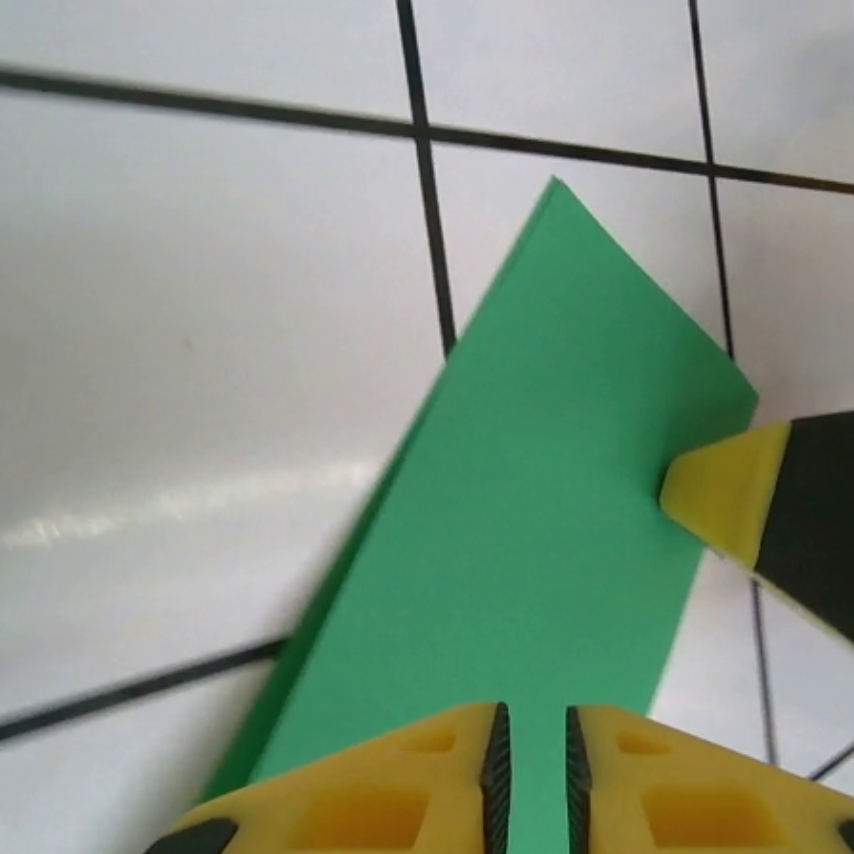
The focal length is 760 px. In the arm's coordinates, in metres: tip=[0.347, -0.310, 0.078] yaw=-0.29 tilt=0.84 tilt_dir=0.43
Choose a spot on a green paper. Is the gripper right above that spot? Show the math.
Green paper: pixel (520, 574)
Spot straight below the gripper: (311, 652)
Offset right in the image ≈ 0.050 m
Offset up in the image ≈ 0.013 m
Image right, in the arm's axes = (cos(yaw), sin(yaw)) = (cos(-0.29), sin(-0.29)) = (0.958, -0.286)
Image up, in the arm's axes = (-sin(yaw), cos(yaw)) = (0.286, 0.958)
Move = offset right * image right + offset up * image up = 0.050 * (0.958, -0.286) + 0.013 * (0.286, 0.958) = (0.052, -0.002) m
Target = tip + move = (0.347, -0.310) + (0.052, -0.002) = (0.399, -0.312) m
Distance to move = sqrt(0.052^2 + (-0.002)^2) = 0.052 m
Lined up (within 0.02 m)? 0.052 >= 0.02, so no
